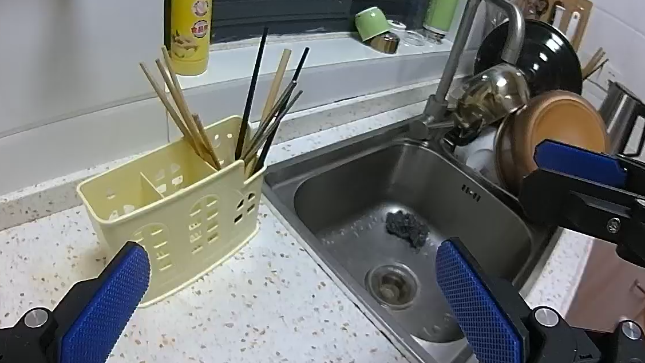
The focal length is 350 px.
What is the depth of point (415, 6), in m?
0.780
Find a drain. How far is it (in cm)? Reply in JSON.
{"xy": [391, 283], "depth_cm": 65.3}
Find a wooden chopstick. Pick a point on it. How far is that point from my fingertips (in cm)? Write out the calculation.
Where the fingertips would meet: pixel (286, 242), depth ≈ 13.1 cm
Wooden chopstick: pixel (286, 53), depth ≈ 38.9 cm
Forward = object depth − fingertip depth = 38.9 − 13.1 = 25.8 cm
Right of the fingertips ≈ -0.1 cm
Down from the fingertips ≈ -14.4 cm
Total distance = √(forward² + right² + down²) = √(25.8² + (-0.1)² + (-14.4)²) = 29.5 cm
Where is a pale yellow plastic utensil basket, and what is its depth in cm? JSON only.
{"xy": [190, 213], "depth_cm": 31.6}
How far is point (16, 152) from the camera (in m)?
0.351
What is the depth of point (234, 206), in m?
0.371
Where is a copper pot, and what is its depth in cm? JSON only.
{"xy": [556, 115], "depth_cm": 47.6}
